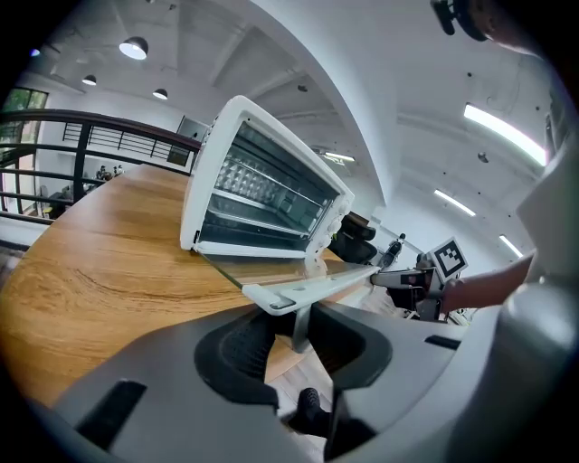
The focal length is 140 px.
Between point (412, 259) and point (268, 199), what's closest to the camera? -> Point (268, 199).
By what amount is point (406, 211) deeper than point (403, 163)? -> Roughly 0.65 meters.
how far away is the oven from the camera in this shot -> Roughly 0.49 meters.
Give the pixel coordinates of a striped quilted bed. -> I can't see the striped quilted bed here.
